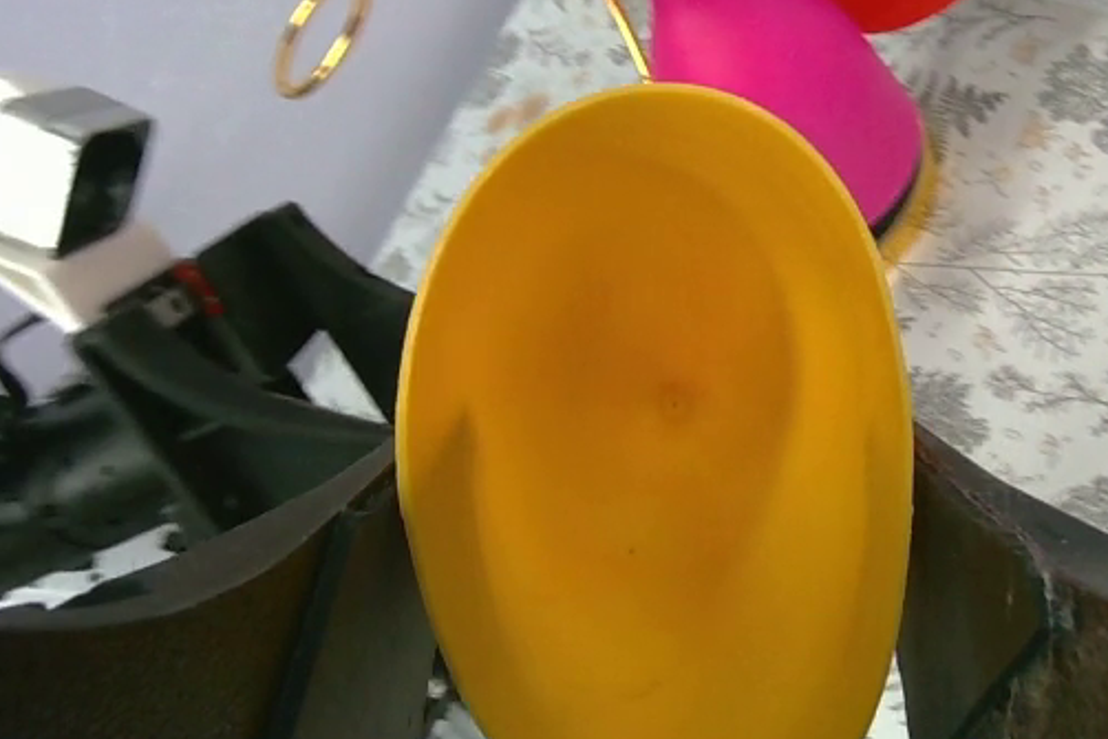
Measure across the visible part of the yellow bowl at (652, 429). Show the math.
Real size ≈ 6.4 cm
Edge pixels: (398, 463), (910, 463)
Size in pixels = 910 - 398 = 512 px
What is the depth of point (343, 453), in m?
0.24
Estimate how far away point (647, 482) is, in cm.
13.1
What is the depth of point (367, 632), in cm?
9.4
